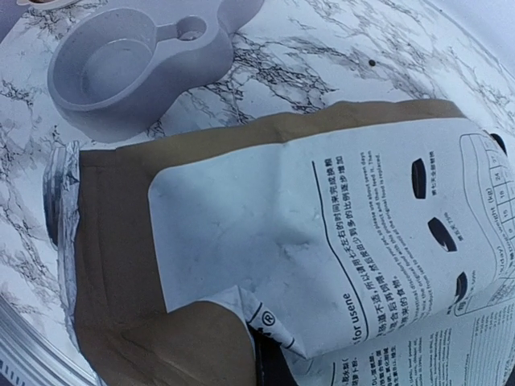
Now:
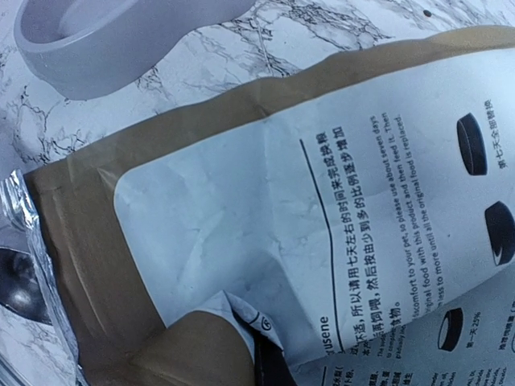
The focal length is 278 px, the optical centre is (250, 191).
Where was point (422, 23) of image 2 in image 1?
[365, 73]
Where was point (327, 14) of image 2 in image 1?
[286, 74]
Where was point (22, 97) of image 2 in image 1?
[54, 135]
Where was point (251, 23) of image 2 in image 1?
[228, 85]
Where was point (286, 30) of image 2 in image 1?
[253, 91]
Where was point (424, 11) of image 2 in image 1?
[369, 61]
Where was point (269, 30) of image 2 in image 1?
[241, 91]
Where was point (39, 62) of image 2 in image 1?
[75, 117]
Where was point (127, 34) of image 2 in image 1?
[140, 101]
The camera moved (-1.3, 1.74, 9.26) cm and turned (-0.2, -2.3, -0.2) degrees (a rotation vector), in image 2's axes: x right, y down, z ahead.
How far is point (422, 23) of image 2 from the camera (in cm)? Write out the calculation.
Same point in image 1: (365, 73)
Lens distortion: too large to triangulate
Depth ≈ 19.6 cm
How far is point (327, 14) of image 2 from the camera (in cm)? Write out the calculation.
Same point in image 1: (286, 74)
Lens distortion: too large to triangulate
Depth ≈ 19.4 cm
